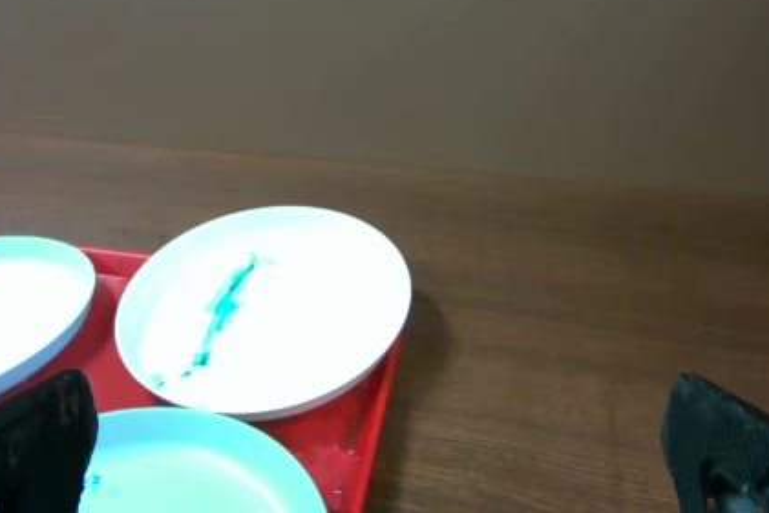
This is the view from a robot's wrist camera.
As seen from the wrist camera, should the wet red tray at (331, 433) be pushed left or right so that it lines up with the gripper? Right
Which way — right or left — should the gripper move to back off from the top white plate at (265, 305)? Right
With respect to the picture, does the wet red tray at (331, 433) head down or up to reach the top white plate at (265, 305)? Up
